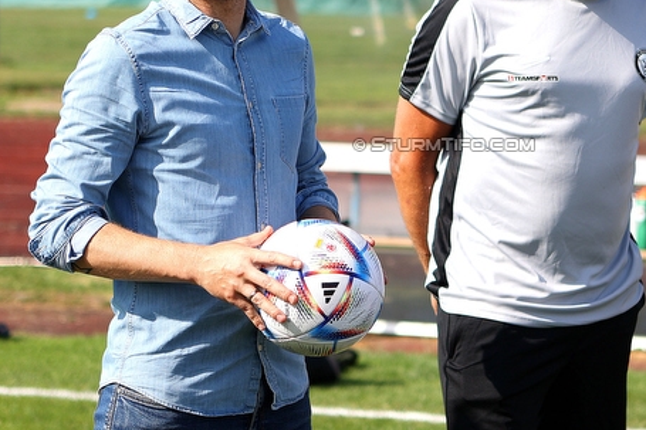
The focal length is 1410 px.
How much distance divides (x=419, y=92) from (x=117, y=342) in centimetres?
113

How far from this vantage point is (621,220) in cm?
358

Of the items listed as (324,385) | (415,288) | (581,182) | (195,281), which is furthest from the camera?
(415,288)

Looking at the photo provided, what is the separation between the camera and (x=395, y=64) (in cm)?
928

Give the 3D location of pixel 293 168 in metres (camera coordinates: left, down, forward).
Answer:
(0.07, -0.10, 3.15)

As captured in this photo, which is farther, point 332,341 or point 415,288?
point 415,288

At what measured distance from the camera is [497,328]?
139 inches

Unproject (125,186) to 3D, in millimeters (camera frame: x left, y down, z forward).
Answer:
(409, -60, 2971)

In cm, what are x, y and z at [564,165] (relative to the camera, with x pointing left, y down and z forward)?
(-61, -12, 350)

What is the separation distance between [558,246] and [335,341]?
2.73ft

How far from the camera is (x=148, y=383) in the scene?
291cm

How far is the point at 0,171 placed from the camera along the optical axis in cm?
1407

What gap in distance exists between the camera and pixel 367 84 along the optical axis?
1009 centimetres

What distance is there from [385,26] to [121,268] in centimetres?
651

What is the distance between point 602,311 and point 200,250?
125 centimetres

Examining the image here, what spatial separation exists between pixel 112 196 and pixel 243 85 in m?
0.36

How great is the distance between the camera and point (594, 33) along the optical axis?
3553 mm

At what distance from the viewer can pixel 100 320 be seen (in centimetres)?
873

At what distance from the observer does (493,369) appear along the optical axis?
11.6ft

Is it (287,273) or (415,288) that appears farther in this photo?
(415,288)

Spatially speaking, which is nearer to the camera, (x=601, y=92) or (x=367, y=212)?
(x=601, y=92)

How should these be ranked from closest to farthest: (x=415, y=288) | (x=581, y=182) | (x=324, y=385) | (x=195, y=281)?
1. (x=195, y=281)
2. (x=581, y=182)
3. (x=324, y=385)
4. (x=415, y=288)

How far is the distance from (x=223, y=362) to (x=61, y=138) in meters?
0.56
